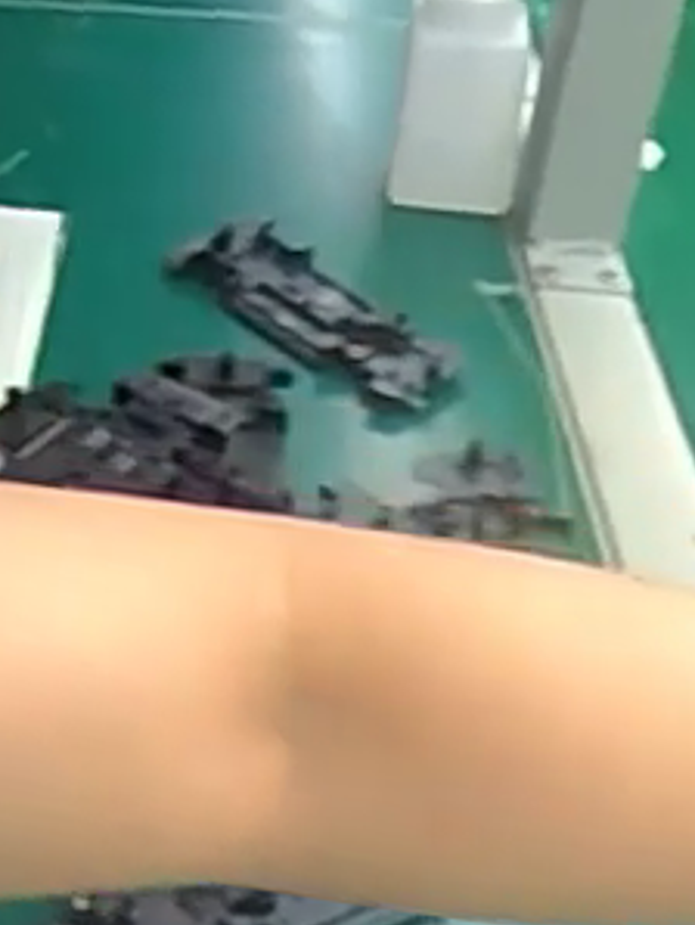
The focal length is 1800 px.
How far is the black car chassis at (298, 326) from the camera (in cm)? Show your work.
Edge pixels: (199, 240), (442, 406)
Actual size: about 11.4 cm
Apparent size = sqrt((442 - 199)^2 + (406 - 240)^2) = 294 px
Depth = focal length * actual size / apparent size = 1800 * 11.4 / 294 = 69.8 cm
